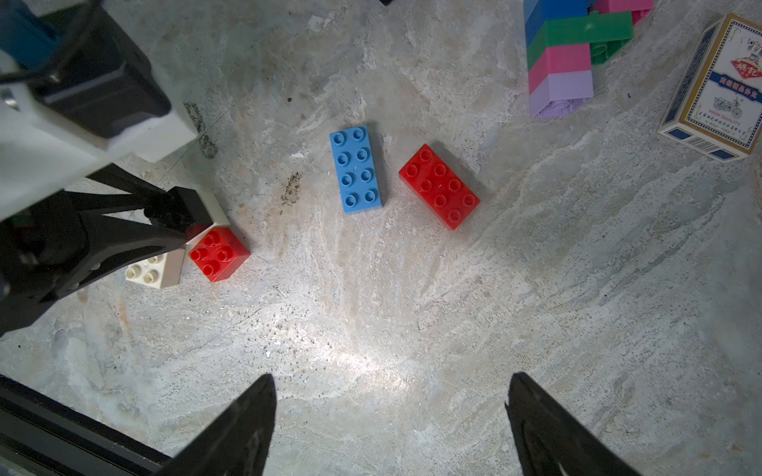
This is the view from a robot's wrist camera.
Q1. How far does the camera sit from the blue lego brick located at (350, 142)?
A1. 21.9 cm.

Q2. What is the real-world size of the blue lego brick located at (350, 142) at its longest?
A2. 6.4 cm.

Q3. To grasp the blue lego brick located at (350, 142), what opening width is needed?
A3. 3.1 cm.

